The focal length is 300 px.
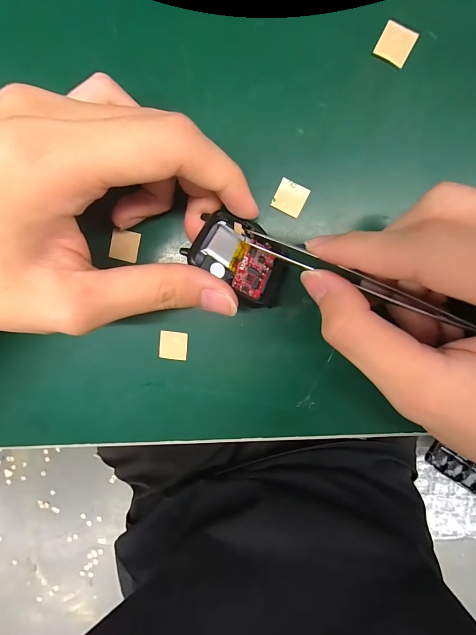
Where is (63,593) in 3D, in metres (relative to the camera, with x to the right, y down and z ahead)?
(-0.620, 0.983, 1.080)

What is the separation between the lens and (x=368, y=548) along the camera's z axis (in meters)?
0.278

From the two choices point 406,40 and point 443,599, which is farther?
point 443,599

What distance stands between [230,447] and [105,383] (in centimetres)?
25.6

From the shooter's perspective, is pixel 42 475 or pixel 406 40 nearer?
pixel 406 40

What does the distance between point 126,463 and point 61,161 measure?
363mm

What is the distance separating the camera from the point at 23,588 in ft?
3.717

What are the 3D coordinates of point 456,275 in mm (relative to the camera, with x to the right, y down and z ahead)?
(67, -13, 93)

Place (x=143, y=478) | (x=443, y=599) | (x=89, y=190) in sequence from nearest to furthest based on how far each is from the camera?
(x=89, y=190) < (x=443, y=599) < (x=143, y=478)

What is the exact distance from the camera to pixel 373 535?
0.290 m

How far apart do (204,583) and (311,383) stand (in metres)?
0.205

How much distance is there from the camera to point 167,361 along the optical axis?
0.170m

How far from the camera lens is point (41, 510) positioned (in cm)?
106.1

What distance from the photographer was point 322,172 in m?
0.150

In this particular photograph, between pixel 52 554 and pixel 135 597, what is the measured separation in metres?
1.206

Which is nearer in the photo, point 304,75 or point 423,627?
point 304,75

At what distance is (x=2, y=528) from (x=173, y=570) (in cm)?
132.0

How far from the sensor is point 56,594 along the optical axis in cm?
108.4

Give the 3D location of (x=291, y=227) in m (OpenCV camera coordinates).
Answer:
(0.027, -0.046, 0.154)

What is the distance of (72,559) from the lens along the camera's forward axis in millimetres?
1049

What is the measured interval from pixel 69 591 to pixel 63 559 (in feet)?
0.418

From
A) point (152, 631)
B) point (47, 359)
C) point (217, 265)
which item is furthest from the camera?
point (152, 631)

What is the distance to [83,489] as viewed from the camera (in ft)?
3.447
